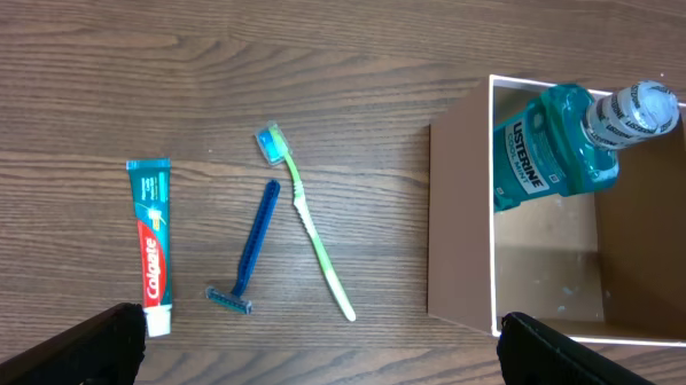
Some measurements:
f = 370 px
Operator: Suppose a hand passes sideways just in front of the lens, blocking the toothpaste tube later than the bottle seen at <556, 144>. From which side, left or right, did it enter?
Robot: Right
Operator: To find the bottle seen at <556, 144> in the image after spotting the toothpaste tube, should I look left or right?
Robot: Right
